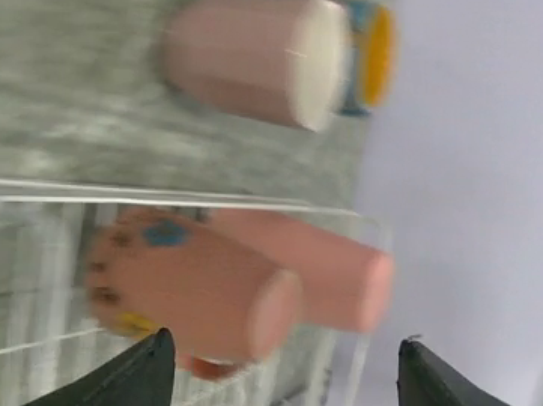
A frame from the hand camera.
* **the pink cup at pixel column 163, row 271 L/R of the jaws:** Left
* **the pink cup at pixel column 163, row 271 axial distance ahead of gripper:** 5 inches
